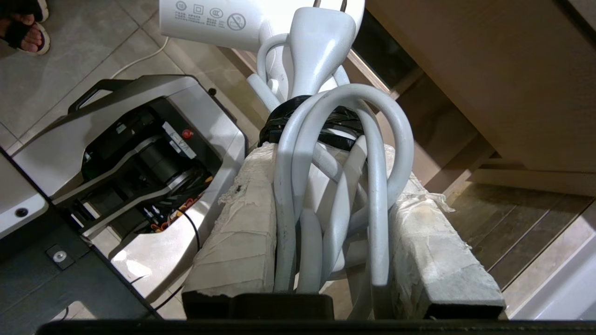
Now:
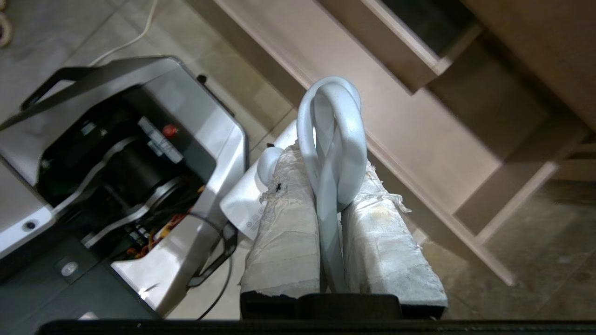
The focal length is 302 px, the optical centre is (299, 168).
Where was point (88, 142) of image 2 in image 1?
[120, 139]
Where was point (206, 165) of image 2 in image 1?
[214, 161]
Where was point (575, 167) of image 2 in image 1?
[489, 175]
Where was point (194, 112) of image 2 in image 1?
[206, 119]
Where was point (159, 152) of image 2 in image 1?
[178, 149]
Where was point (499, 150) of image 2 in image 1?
[439, 160]
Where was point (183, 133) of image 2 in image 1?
[197, 136]
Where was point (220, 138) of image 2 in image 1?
[226, 140]
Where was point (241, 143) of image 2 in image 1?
[242, 144]
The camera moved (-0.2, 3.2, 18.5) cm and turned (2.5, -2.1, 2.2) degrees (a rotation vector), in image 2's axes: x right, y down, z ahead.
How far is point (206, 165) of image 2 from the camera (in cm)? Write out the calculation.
Match in image 1: (214, 161)
Lens distortion: small
With the camera's turn undone = (214, 161) rotated by (-2.5, 2.1, -2.2) degrees = (226, 177)
Parallax in x = 226 - 206 = 20 px
Pixels from centre = 226 - 299 = -73 px
Depth = (focal length * move right - pixels from centre * move ahead) / parallax = (302 * (-0.2) - (-73) * 18.5) / 20 = (-60.4 - (-1350.5)) / 20 = 1290.1 / 20 = 64.5 cm
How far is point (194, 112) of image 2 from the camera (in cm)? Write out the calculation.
Match in image 1: (206, 119)
Lens distortion: small
With the camera's turn undone = (206, 119) rotated by (-2.5, 2.1, -2.2) degrees = (217, 136)
Parallax in y = 136 - 112 = 24 px
Pixels from centre = 136 - 168 = -32 px
Depth = (focal length * move down - pixels from centre * move ahead) / parallax = (302 * 3.2 - (-32) * 18.5) / 24 = (966.4 - (-592)) / 24 = 1558.4 / 24 = 64.9 cm
